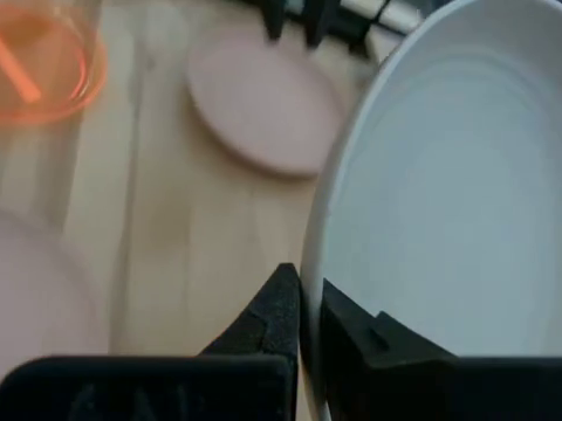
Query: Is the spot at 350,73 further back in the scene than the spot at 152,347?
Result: Yes
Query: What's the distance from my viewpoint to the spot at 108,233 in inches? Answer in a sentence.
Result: The spot at 108,233 lies at roughly 10.9 inches from the camera.
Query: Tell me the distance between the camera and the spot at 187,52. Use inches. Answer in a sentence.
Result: The estimated depth of the spot at 187,52 from the camera is 16.0 inches.
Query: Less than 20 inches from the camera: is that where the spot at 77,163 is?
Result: Yes
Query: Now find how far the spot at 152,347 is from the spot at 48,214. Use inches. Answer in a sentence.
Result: The distance from the spot at 48,214 to the spot at 152,347 is 4.8 inches.
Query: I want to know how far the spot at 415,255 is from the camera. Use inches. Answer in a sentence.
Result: Measured from the camera, the spot at 415,255 is 5.7 inches away.
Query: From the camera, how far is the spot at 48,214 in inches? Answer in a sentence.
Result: From where the picture was taken, the spot at 48,214 is about 10.3 inches away.
